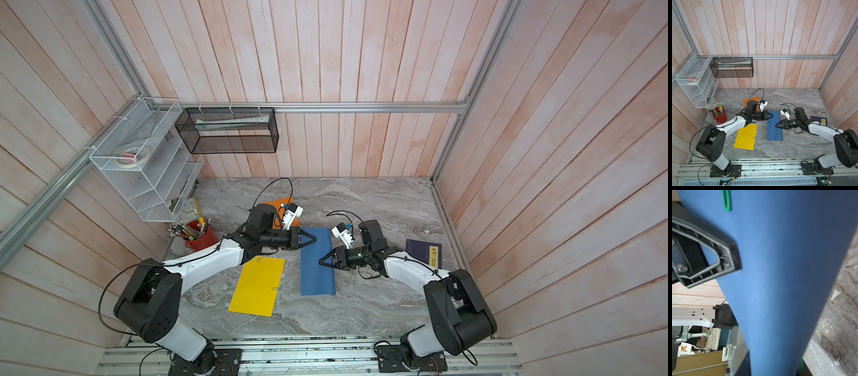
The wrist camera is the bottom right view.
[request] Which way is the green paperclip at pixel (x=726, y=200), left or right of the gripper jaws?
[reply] Left
